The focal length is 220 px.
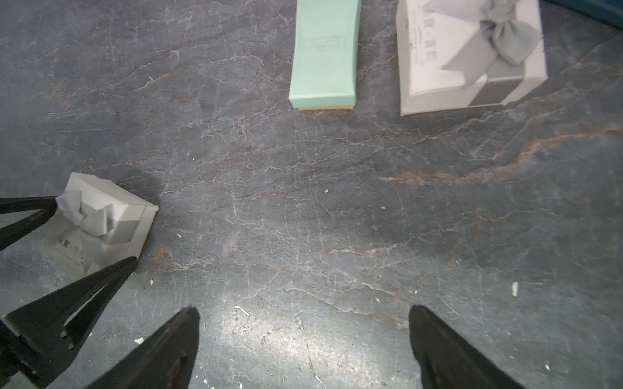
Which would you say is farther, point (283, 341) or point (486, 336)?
point (283, 341)

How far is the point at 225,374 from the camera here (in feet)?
0.626

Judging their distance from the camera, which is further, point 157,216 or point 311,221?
point 157,216

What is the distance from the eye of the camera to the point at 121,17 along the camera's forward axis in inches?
10.18

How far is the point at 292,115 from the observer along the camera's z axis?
7.76 inches

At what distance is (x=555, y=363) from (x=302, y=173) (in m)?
0.208

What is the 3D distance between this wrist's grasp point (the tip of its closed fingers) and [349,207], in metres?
0.099

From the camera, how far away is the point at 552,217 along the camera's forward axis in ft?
0.481

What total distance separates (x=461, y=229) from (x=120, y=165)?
33.3cm

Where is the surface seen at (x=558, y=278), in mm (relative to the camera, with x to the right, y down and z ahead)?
(167, 52, 143)

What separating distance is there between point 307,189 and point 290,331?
0.111 m

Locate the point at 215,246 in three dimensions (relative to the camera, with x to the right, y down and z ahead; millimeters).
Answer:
(-84, 46, 204)

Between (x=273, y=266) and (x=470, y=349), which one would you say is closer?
(x=470, y=349)

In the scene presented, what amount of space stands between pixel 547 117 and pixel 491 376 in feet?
0.587

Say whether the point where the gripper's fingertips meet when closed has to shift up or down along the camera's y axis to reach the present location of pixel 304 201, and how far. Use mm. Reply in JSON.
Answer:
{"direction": "up", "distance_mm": 44}

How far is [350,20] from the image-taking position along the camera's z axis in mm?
160

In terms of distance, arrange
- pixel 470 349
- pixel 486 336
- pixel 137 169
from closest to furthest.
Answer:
pixel 470 349 < pixel 486 336 < pixel 137 169

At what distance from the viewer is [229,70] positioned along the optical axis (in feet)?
0.711

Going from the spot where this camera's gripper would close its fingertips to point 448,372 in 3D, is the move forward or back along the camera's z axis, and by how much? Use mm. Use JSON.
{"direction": "back", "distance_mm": 22}

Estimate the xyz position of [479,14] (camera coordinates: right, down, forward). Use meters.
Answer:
(0.106, -0.102, 0.132)

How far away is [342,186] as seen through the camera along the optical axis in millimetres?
181

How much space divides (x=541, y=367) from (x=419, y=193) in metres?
0.128

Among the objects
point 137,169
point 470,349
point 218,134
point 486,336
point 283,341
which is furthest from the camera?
point 137,169

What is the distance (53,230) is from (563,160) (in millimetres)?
411

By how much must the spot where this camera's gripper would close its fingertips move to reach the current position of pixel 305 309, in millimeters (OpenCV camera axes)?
(0, 38, 84)

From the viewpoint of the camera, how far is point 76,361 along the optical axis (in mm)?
230

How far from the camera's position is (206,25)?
22.8 centimetres
